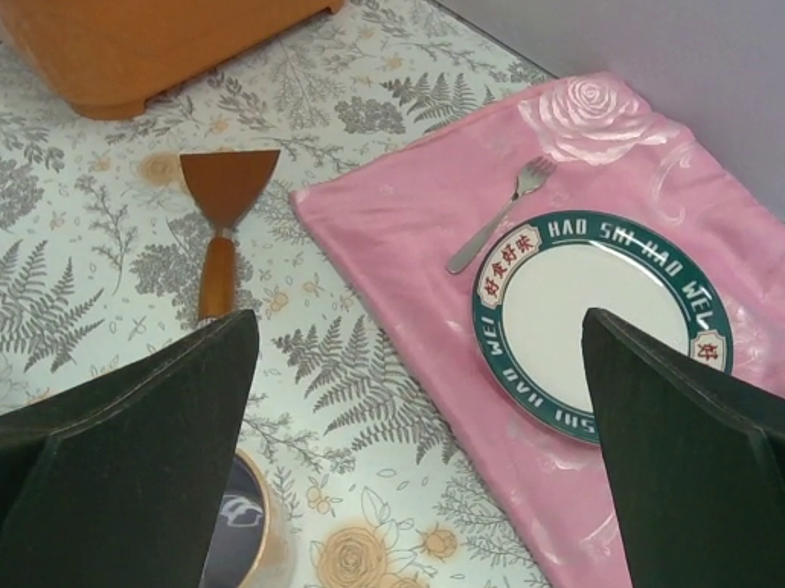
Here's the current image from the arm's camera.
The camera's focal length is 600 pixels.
**Question:** In the camera image, which side of the plate seen at (x=561, y=264) is the gripper on: left or right?
**Answer:** left

**Question:** How do I get the pink cloth seen at (x=387, y=221) to the location of the plate seen at (x=561, y=264)? Answer in camera directions: left/right, up/down, forward/back. I need it in millimeters. Count right and down and forward as positive.
**Answer:** (144, 36, -14)

